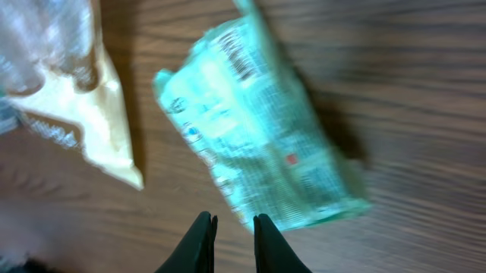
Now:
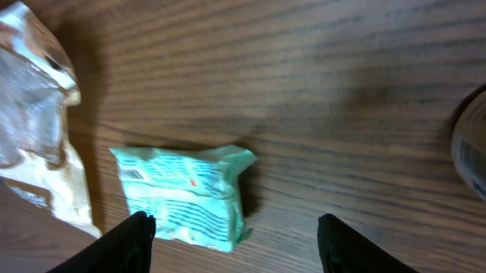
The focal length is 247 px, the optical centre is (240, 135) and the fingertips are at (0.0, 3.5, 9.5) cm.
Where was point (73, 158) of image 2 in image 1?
[108, 75]
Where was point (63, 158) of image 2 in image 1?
[96, 75]
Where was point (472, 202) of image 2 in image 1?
out of view
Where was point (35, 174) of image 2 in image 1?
[60, 100]
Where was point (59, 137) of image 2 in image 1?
[90, 41]
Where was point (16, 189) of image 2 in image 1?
[37, 125]
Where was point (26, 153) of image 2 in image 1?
[47, 72]
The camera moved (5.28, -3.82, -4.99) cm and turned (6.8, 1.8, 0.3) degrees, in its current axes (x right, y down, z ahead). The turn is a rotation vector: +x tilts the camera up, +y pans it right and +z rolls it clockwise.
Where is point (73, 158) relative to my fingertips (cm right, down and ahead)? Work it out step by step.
In image 1: (108, 75)
Lens distortion: small
Without the rotation = (108, 75) rotated by (-6.8, -1.8, -0.3) degrees = (101, 105)
Parallax in y = 105 - 158 = -53 px
Pixels from centre = 105 - 135 = -30 px
Depth = (focal length * move down - pixels from centre * move ahead) / parallax = (247 * (-3.82) - (-30) * (-4.99)) / (-53) = (-943.54 - 149.7) / (-53) = -1093.24 / (-53) = 20.6 cm
Right of the camera: about -14.1 cm
Down from the camera: about 1.9 cm
From the fingertips = (right, down, depth) - fingertips = (-14.1, 1.9, 20.6) - (0.0, 3.5, 9.5) = (-14.1, -1.6, 11.1) cm
Would the fingertips close on that exact spot? no
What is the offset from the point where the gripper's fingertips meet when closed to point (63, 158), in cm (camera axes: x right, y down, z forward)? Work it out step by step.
In image 1: (96, 75)
Lens distortion: small
Without the rotation = (96, 75) rotated by (-6.8, -1.8, -0.3) degrees = (88, 105)
Parallax in y = 105 - 158 = -53 px
Pixels from centre = 105 - 135 = -30 px
Depth = (focal length * move down - pixels from centre * move ahead) / parallax = (247 * (-3.82) - (-30) * (-4.99)) / (-53) = (-943.54 - 149.7) / (-53) = -1093.24 / (-53) = 20.6 cm
Right of the camera: about -15.0 cm
Down from the camera: about 1.9 cm
From the fingertips = (right, down, depth) - fingertips = (-15.0, 1.9, 20.6) - (0.0, 3.5, 9.5) = (-15.0, -1.6, 11.1) cm
Would the fingertips close on that exact spot? no
